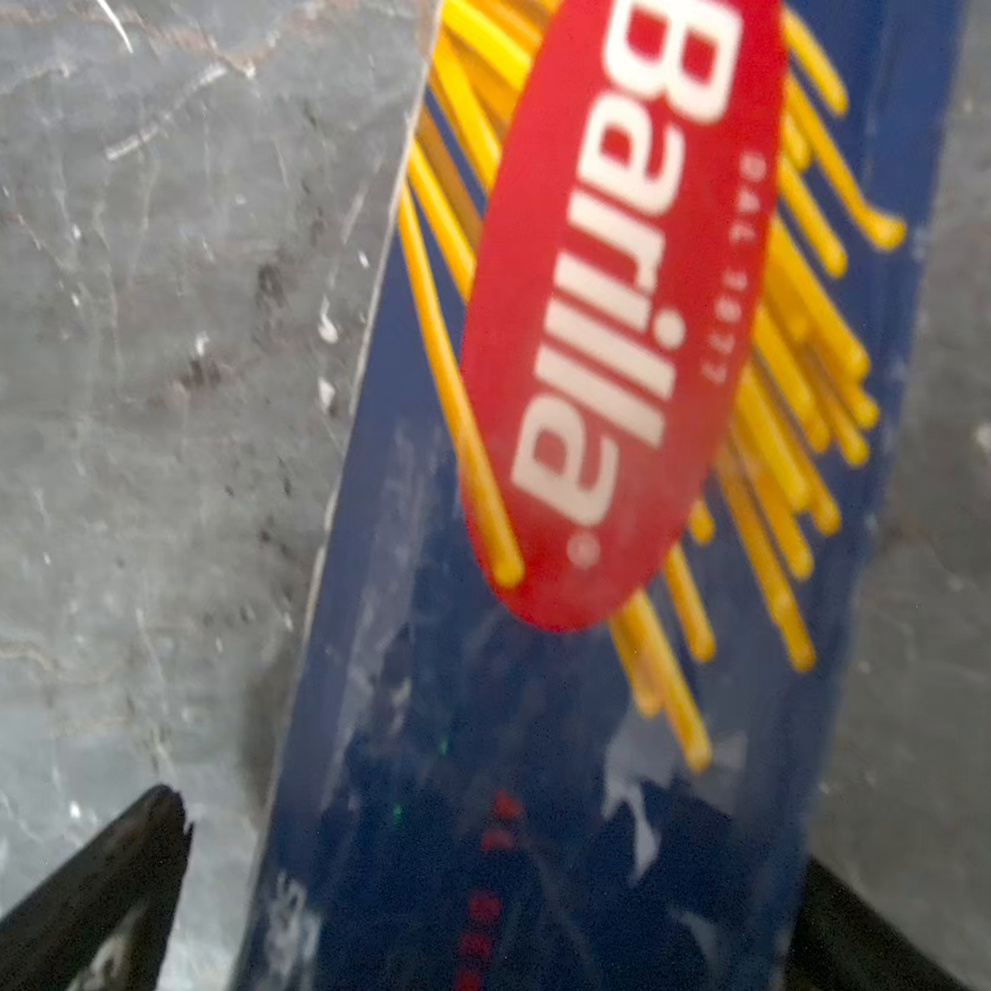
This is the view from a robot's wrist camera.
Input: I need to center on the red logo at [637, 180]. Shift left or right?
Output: right
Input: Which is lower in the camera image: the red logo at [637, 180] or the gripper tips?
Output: the gripper tips
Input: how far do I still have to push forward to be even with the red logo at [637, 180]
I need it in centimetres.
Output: 1.4
